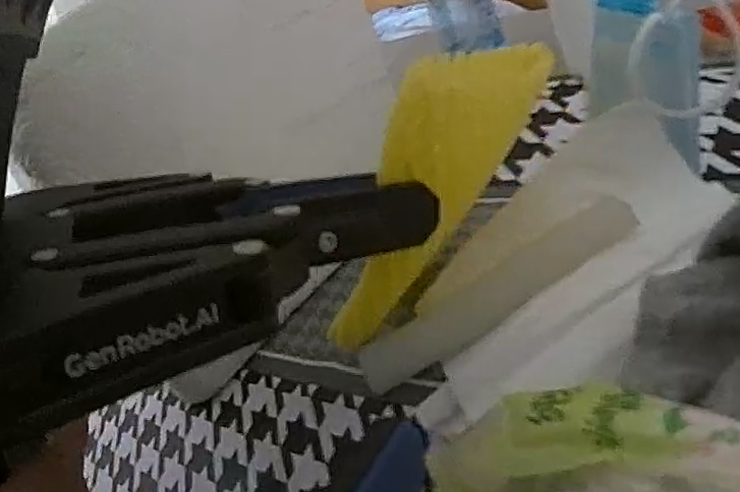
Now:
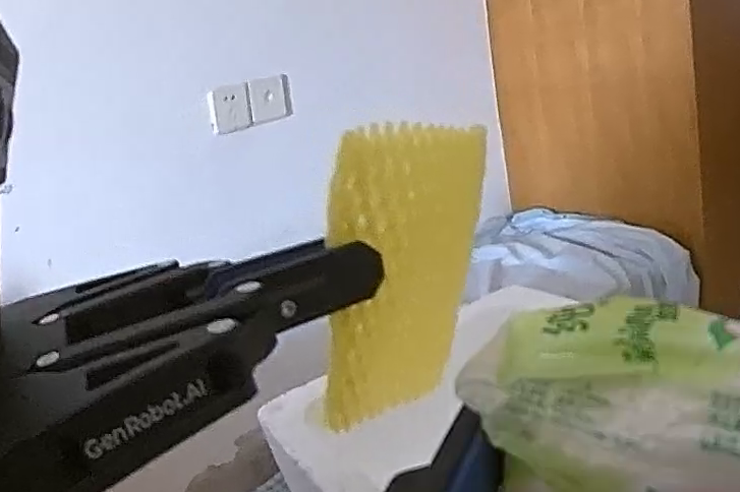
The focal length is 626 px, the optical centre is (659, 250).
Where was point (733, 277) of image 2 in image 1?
hidden
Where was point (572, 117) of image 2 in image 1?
out of view
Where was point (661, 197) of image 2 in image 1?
out of view
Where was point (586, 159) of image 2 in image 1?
out of view
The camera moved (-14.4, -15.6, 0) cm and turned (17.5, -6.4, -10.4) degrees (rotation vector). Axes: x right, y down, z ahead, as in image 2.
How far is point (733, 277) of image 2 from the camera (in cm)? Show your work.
In image 1: hidden, so can't triangulate
Estimated depth ≈ 177.8 cm
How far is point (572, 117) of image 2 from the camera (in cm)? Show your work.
In image 1: out of view, so can't triangulate
Estimated depth ≈ 158.2 cm
